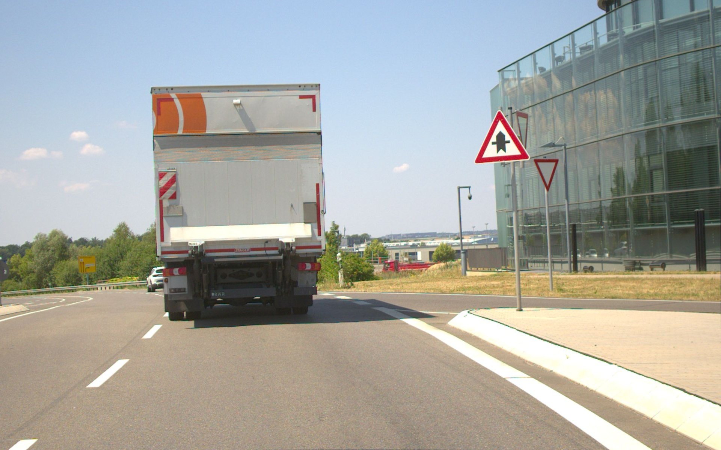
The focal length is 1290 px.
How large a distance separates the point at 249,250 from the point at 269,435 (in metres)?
9.87

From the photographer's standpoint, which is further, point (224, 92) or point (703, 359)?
point (224, 92)

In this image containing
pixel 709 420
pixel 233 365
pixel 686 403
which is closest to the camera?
pixel 709 420

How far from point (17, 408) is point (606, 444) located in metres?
5.18

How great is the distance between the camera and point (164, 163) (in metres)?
18.6

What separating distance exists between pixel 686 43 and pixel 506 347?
29.0 meters

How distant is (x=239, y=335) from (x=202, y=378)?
217 inches

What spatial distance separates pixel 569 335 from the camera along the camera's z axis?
1481 centimetres

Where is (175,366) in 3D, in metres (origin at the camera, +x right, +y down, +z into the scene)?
(-2.01, 1.60, 14.13)

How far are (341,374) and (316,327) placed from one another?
646 centimetres

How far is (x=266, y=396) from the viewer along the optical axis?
11.0 m

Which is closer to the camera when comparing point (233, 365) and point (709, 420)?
point (709, 420)

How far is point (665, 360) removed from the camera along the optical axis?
39.2ft

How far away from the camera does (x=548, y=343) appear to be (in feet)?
45.3

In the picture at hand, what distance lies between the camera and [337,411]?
33.4 ft

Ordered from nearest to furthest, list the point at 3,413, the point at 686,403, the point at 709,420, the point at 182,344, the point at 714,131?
1. the point at 709,420
2. the point at 686,403
3. the point at 3,413
4. the point at 182,344
5. the point at 714,131

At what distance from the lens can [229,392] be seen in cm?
1148

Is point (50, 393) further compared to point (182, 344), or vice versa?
point (182, 344)

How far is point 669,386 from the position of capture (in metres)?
9.96

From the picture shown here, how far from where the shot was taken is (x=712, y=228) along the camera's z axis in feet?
126

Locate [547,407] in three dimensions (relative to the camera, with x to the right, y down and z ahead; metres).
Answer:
(1.47, 1.44, 9.98)

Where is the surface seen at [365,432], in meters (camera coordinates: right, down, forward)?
(0.05, 1.48, 9.05)

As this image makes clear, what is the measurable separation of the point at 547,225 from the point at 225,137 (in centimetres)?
4053
